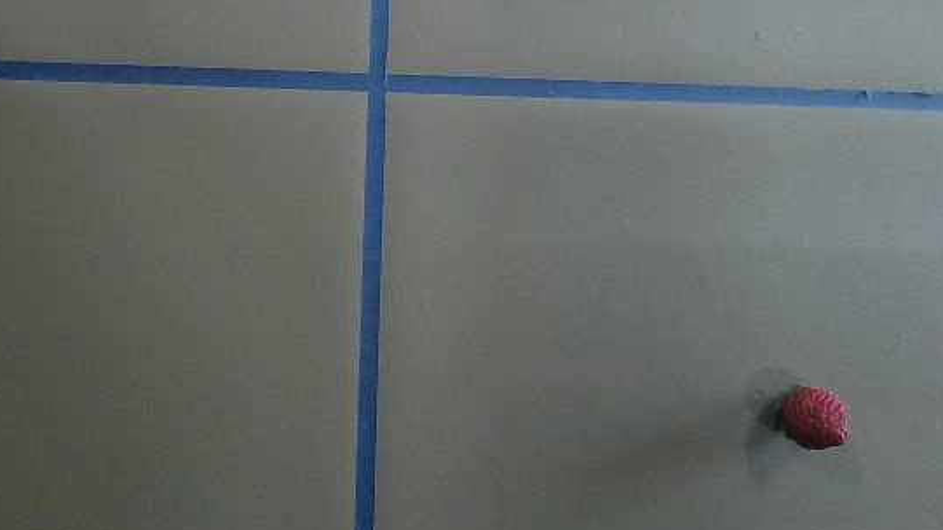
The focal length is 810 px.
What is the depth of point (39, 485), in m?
0.414
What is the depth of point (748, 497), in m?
0.425
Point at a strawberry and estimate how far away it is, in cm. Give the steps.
Position in the image: (816, 421)
Edges: (814, 387), (814, 448)
Size in the image = 448 - 387 = 61 px
Real size ≈ 3.0 cm
Distance = focal length · real size / size in the image = 810 · 3.0 / 61 = 39.8 cm
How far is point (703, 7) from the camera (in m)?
0.441
